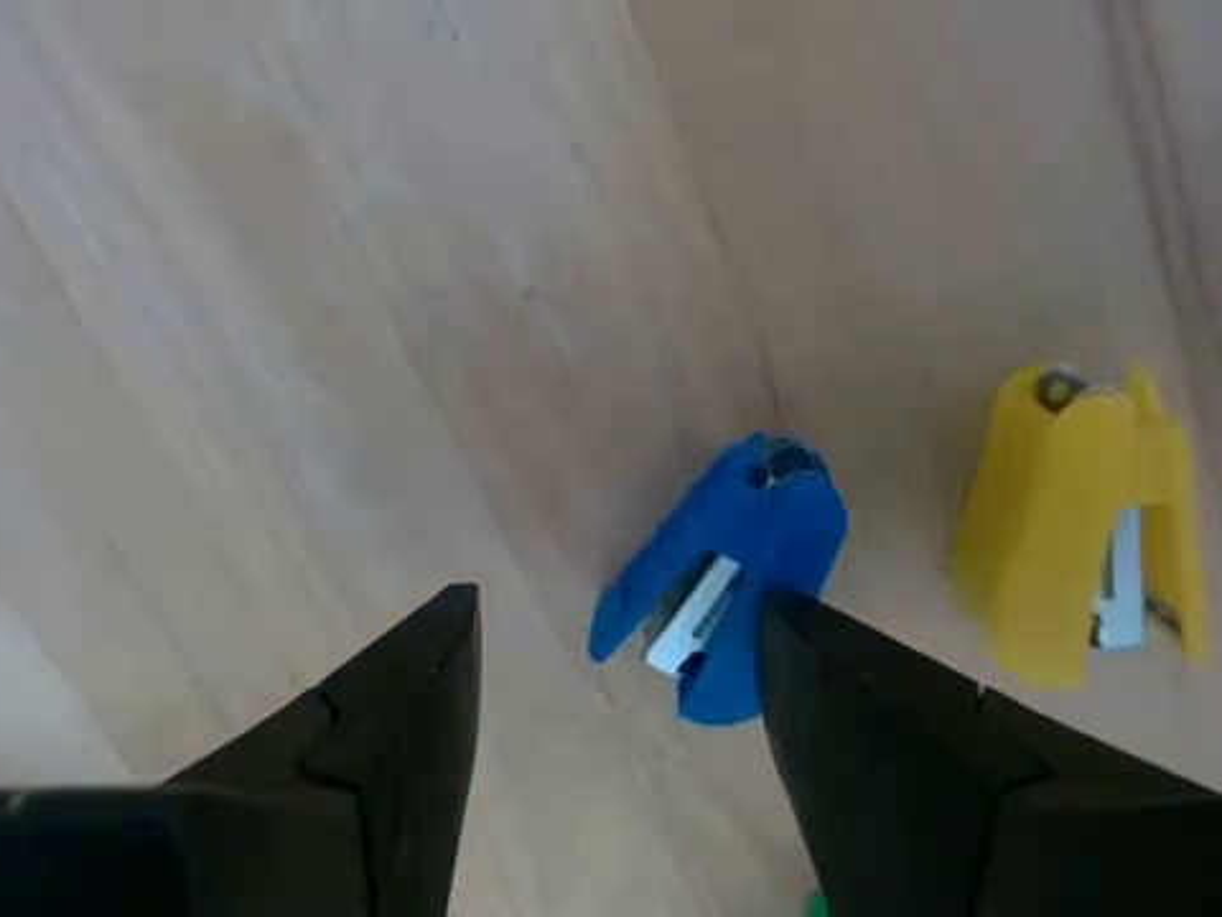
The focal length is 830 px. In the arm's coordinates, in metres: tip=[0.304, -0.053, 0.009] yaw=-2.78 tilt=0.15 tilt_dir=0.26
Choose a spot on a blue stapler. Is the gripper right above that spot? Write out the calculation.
Blue stapler: at (721, 584)
Going straight down, the gripper lands at: (616, 576)
Error right in the image ≈ 0.014 m
Error up in the image ≈ 0.003 m
Image right, in the arm's axes = (cos(yaw), sin(yaw)) = (cos(-2.78), sin(-2.78)) = (-0.935, -0.354)
Image up, in the arm's axes = (-sin(yaw), cos(yaw)) = (0.354, -0.935)
Move = error right × image right + error up × image up = 0.014 × (-0.935, -0.354) + 0.003 × (0.354, -0.935) = (-0.012, -0.008) m
New position = tip + move = (0.304, -0.053) + (-0.012, -0.008) = (0.292, -0.061) m
Distance to move = √((-0.012)² + (-0.008)²) = 0.014 m
Lined up (within 0.02 m)? 0.014 < 0.02, so yes
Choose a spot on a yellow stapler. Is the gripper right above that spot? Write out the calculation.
Yellow stapler: at (1078, 526)
Going straight down, the gripper lands at: (616, 576)
Error right in the image ≈ 0.055 m
Error up in the image ≈ 0.016 m
Image right, in the arm's axes = (cos(yaw), sin(yaw)) = (cos(-2.78), sin(-2.78)) = (-0.935, -0.354)
Image up, in the arm's axes = (-sin(yaw), cos(yaw)) = (0.354, -0.935)
Move = error right × image right + error up × image up = 0.055 × (-0.935, -0.354) + 0.016 × (0.354, -0.935) = (-0.046, -0.034) m
New position = tip + move = (0.304, -0.053) + (-0.046, -0.034) = (0.258, -0.087) m
Distance to move = √((-0.046)² + (-0.034)²) = 0.057 m
Lined up (within 0.02 m)? 0.057 ≥ 0.02, so no
